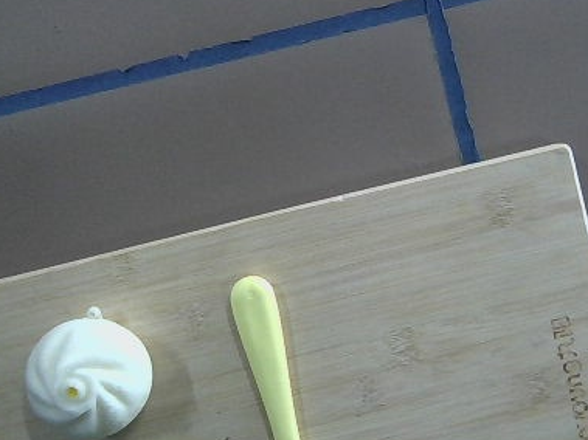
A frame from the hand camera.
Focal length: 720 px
What's the camera's distance to point 194,225?
38.3 cm
how far away is point 79,344 from the camera in this shot
34.4 cm
what is distance between point 467,428 and point 194,225
17.5 cm
For this image, determine the depth of point 467,428.
36.6 cm
